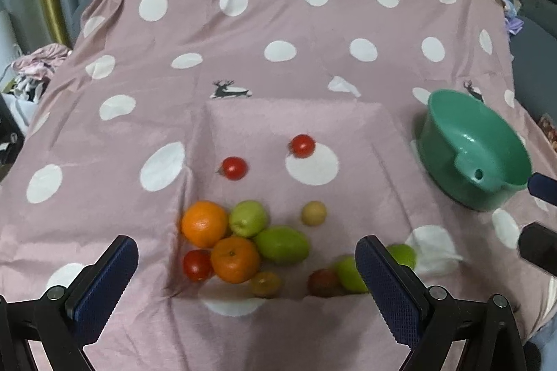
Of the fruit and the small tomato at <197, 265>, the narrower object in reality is the small tomato.
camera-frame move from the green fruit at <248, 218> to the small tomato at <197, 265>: 45 mm to the left, 38 mm down and 24 mm back
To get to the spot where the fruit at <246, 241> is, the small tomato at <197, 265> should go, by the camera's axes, 43 mm to the right, 21 mm up and 10 mm forward.
